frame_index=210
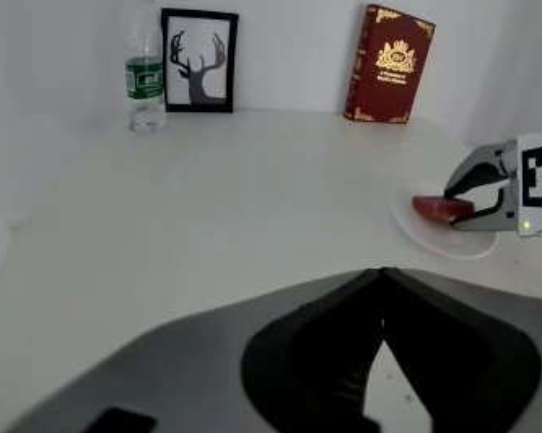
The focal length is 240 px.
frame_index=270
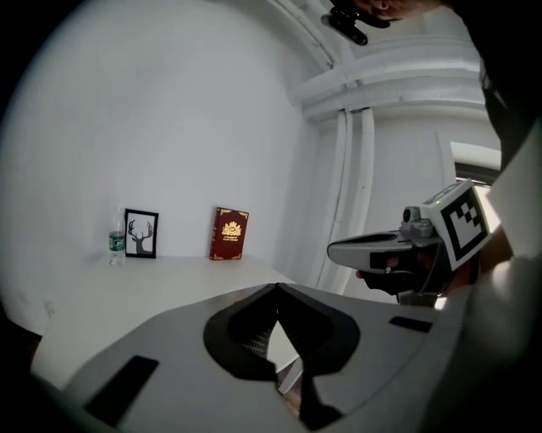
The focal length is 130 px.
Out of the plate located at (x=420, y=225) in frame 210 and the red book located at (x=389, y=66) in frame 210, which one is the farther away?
The red book
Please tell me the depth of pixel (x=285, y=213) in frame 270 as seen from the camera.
953 millimetres
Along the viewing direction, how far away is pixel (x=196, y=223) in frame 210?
292 millimetres
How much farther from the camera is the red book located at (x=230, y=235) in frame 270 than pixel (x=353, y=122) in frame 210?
134 millimetres
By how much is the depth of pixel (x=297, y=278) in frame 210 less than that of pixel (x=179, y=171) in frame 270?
255 millimetres
